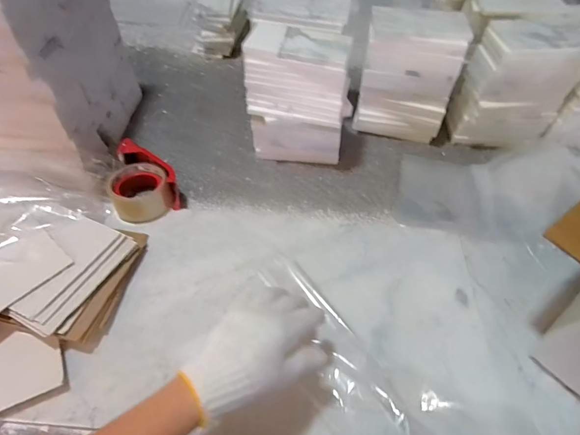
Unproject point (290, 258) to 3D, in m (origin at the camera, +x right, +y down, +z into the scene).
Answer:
(0.001, 0.059, 0.521)

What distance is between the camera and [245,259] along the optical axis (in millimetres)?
519

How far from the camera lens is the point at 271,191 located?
2.028ft

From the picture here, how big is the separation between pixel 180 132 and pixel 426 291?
53.4 centimetres

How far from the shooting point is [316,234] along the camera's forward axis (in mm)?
552

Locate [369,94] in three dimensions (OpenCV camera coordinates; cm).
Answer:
(14.6, -22.6, 65.6)

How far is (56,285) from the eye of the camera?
44.4 centimetres

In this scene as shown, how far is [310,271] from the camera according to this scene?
50.7 cm

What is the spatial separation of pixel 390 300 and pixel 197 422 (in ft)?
0.981

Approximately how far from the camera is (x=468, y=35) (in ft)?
1.840

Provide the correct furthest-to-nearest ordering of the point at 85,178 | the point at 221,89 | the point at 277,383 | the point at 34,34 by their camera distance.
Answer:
the point at 221,89
the point at 85,178
the point at 34,34
the point at 277,383

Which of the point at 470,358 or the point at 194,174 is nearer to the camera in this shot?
the point at 470,358

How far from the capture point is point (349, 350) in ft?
1.460

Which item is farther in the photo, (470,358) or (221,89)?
(221,89)

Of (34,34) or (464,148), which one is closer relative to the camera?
(34,34)

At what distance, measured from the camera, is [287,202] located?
0.603 metres

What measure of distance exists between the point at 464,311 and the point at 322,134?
35.3 centimetres

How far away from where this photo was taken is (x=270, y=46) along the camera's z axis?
515 millimetres

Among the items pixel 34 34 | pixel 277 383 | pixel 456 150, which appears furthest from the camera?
pixel 456 150

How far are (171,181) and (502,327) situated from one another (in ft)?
1.673

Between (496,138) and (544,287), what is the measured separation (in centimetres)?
30.3

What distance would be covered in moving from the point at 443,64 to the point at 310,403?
1.778 feet

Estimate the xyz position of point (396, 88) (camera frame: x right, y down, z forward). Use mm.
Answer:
(189, -227, 632)
